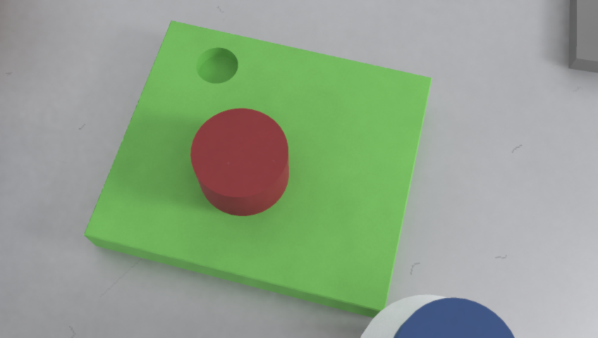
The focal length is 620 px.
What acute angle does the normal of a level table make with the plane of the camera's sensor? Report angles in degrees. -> 67
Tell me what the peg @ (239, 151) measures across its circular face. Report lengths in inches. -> 1.5
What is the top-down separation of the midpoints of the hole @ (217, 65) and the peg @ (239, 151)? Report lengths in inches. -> 2.1
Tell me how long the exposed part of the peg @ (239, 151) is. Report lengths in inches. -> 0.9
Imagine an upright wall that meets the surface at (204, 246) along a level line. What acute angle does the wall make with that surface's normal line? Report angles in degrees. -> 0
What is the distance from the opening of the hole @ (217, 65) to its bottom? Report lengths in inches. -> 0.3
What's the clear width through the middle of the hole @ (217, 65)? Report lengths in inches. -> 0.7
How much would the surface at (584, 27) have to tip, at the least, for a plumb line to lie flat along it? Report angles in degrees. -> 90
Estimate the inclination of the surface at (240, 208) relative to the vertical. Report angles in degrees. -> 0
